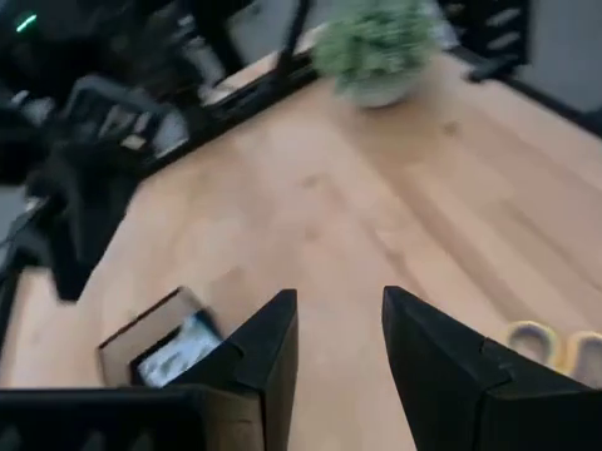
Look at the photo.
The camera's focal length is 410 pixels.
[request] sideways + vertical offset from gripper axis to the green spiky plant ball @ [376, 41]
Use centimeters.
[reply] right 7, up 10
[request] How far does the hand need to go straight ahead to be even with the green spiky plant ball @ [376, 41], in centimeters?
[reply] 40
